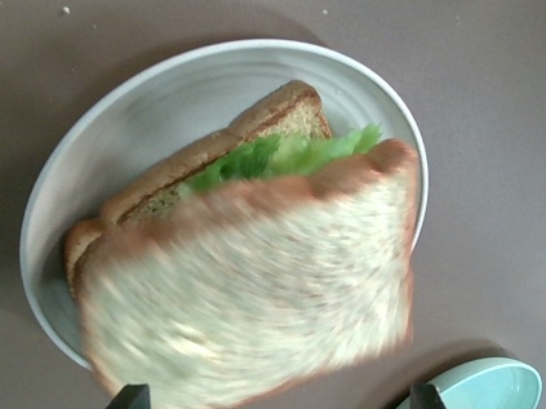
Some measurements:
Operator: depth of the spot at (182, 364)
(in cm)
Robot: The camera is 20.7 cm from the spot at (182, 364).
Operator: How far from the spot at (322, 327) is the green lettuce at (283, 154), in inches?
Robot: About 3.1 in, straight-line.
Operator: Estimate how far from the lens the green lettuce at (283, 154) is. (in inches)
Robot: Estimated at 8.8 in.
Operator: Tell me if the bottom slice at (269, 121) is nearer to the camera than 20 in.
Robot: Yes
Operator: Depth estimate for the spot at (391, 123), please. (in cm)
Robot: About 24.7 cm.
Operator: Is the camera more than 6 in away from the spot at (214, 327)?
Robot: Yes
